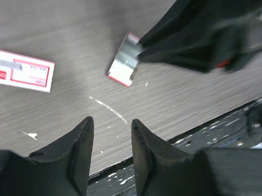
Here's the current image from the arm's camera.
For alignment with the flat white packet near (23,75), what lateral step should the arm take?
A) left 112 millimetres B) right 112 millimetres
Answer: A
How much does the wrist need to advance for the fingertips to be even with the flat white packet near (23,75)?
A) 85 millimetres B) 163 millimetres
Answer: A
